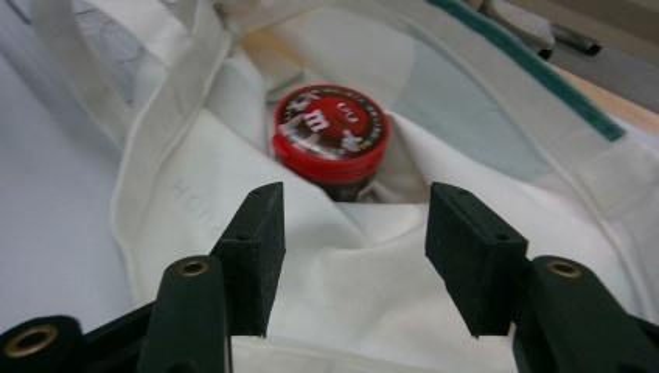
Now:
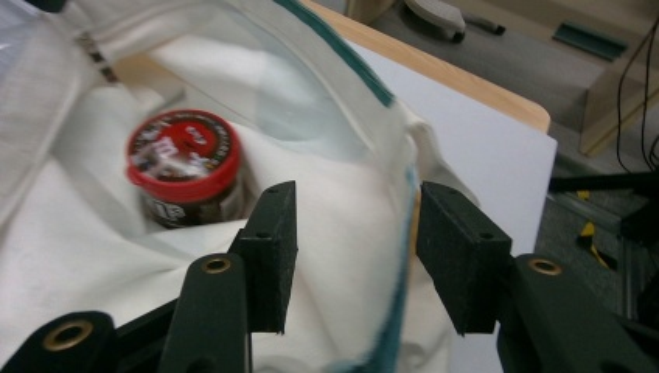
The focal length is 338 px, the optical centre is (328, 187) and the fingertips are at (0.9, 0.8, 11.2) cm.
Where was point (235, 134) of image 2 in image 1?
[388, 118]
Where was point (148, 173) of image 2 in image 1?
[296, 145]
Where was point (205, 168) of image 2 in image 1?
[357, 148]
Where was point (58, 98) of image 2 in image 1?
[209, 61]
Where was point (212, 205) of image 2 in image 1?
[351, 192]
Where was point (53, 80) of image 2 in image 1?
[201, 42]
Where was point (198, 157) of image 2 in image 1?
[350, 135]
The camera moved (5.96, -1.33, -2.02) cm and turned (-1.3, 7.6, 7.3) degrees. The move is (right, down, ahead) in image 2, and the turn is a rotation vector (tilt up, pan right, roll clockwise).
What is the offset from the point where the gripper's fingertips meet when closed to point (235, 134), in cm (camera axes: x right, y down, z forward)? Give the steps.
Same point in image 1: (388, 118)
Lens distortion: small
With the camera's turn undone = (388, 118) rotated by (1.3, -7.6, -7.3) degrees = (333, 107)
Disparity in x = 333 - 235 = 98 px
Pixels from centre = 333 - 328 = 5 px
Depth = (focal length × move right - pixels from centre × move ahead) / disparity = (338 × 5.96 - 5 × (-2.02)) / 98 = (2014.48 - (-10.1)) / 98 = 2024.58 / 98 = 20.7 cm
Right of the camera = (x - centre x) × depth / focal length = (235 - 328) × 20.7 / 338 = -5.7 cm
Down from the camera = (y - centre y) × depth / focal length = (134 - 187) × 20.7 / 338 = -3.2 cm
From the fingertips = (right, down, depth) - fingertips = (-5.7, -3.2, 20.7) - (0.9, 0.8, 11.2) = (-6.6, -4.0, 9.5) cm
Between the fingers? no
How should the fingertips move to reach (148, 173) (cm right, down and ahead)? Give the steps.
Same point in image 1: (296, 145)
Lens distortion: small
With the camera's turn undone = (296, 145) rotated by (1.3, -7.6, -7.3) degrees = (244, 144)
Disparity in x = 244 - 148 = 96 px
Pixels from centre = 244 - 328 = -84 px
Depth = (focal length × move right - pixels from centre × move ahead) / disparity = (338 × 5.96 - (-84) × (-2.02)) / 96 = (2014.48 - 169.68) / 96 = 1844.8 / 96 = 19.2 cm
Right of the camera = (x - centre x) × depth / focal length = (148 - 328) × 19.2 / 338 = -10.2 cm
Down from the camera = (y - centre y) × depth / focal length = (173 - 187) × 19.2 / 338 = -0.8 cm
From the fingertips = (right, down, depth) - fingertips = (-10.2, -0.8, 19.2) - (0.9, 0.8, 11.2) = (-11.1, -1.6, 8.0) cm
Between the fingers? no
